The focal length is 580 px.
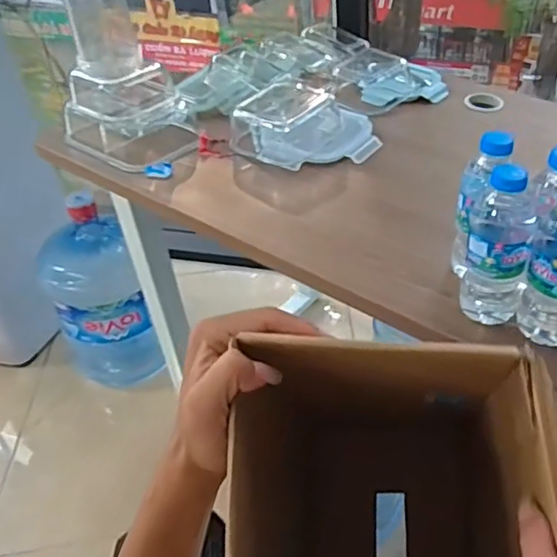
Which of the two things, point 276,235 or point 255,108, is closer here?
point 276,235

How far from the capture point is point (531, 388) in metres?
0.312

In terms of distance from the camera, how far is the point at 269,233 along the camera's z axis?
2.352 feet

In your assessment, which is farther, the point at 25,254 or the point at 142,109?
the point at 25,254

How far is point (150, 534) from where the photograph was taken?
0.358 m

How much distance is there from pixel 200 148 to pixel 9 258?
0.931 m

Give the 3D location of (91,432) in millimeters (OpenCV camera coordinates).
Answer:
(-418, 354, 1477)

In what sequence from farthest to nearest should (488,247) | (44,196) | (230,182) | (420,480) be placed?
(44,196) → (230,182) → (420,480) → (488,247)

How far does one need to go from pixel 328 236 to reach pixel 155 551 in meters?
0.426

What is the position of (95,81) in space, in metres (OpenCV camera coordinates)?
(-0.245, -0.277, 0.852)

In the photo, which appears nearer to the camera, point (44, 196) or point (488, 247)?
point (488, 247)

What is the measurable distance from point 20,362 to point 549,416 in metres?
1.502

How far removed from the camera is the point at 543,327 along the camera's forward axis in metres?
0.535

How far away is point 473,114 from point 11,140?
109.1cm

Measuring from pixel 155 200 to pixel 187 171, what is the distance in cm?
6.5

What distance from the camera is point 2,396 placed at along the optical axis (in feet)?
5.277

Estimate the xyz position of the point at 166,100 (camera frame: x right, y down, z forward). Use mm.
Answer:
(-159, -266, 891)

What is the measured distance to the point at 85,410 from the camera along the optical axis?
4.914 ft

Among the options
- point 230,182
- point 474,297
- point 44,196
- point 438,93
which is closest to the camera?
point 474,297

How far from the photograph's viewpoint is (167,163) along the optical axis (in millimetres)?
853

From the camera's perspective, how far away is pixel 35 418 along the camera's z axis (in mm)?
1477

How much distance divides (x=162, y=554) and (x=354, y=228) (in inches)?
17.63

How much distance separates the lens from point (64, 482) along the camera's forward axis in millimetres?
1429
